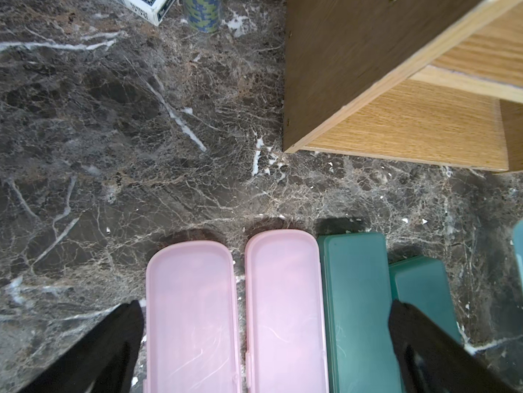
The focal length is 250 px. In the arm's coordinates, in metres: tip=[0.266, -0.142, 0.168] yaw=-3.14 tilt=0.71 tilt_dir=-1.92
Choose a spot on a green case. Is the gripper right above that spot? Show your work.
Green case: pixel (363, 367)
Spot straight below the gripper: (228, 264)
Offset right in the picture ≈ 0.128 m
Offset up in the picture ≈ -0.091 m
Picture right, in the arm's axes = (cos(yaw), sin(yaw)) = (cos(-3.14), sin(-3.14)) = (-1.000, -0.002)
Picture up, in the arm's axes = (-sin(yaw), cos(yaw)) = (0.002, -1.000)
Move = offset right · picture right + offset up · picture up = 0.128 · (-1.000, -0.002) + (-0.091) · (0.002, -1.000) = (-0.128, 0.091) m
Target = tip + move = (0.266, -0.142) + (-0.128, 0.091) = (0.138, -0.051) m
Length of the move = √((-0.128)² + 0.091²) = 0.157 m
Lined up (within 0.02 m)? 0.157 ≥ 0.02, so no
